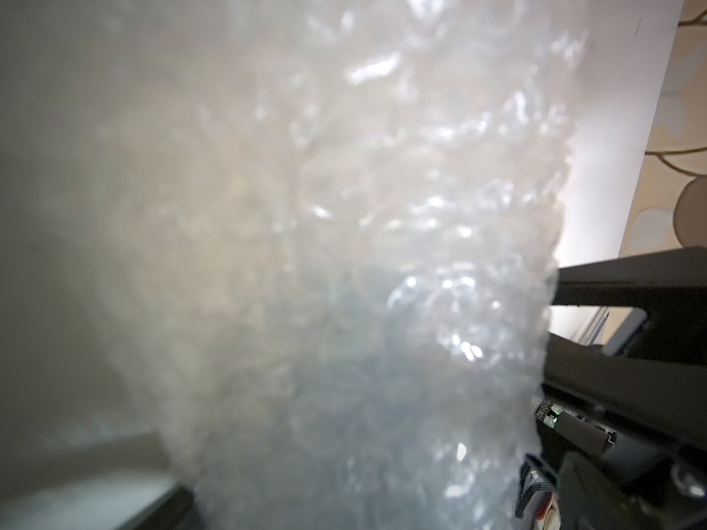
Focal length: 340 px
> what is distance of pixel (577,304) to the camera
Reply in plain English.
Pixel (577,304) lies at roughly 10.8 centimeters from the camera.
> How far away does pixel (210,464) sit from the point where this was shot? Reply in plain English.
The z-distance from the camera to pixel (210,464) is 8.0 centimeters.
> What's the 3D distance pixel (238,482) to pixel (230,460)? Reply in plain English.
Going straight from pixel (238,482) to pixel (230,460) covers 0.6 centimeters.
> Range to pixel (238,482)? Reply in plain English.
The depth of pixel (238,482) is 8.2 centimeters.
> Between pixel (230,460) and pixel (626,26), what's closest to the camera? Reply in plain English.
Of the two, pixel (230,460) and pixel (626,26), the one nearest the camera is pixel (230,460).
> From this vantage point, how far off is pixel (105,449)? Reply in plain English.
In camera coordinates, pixel (105,449) has a depth of 7.7 centimeters.
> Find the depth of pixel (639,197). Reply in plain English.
In camera coordinates, pixel (639,197) has a depth of 44.6 centimeters.
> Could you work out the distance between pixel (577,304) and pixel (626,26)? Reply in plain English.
Taking depth into account, pixel (577,304) and pixel (626,26) are 23.0 centimeters apart.
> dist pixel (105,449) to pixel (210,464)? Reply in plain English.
Pixel (105,449) and pixel (210,464) are 2.0 centimeters apart.
